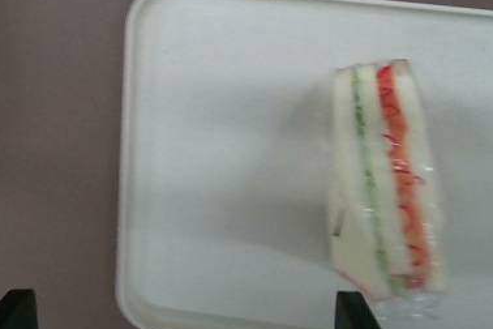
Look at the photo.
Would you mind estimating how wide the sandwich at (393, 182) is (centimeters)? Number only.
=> 5.9
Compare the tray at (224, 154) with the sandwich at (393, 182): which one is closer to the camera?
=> sandwich
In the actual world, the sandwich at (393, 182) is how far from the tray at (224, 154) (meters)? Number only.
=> 0.129
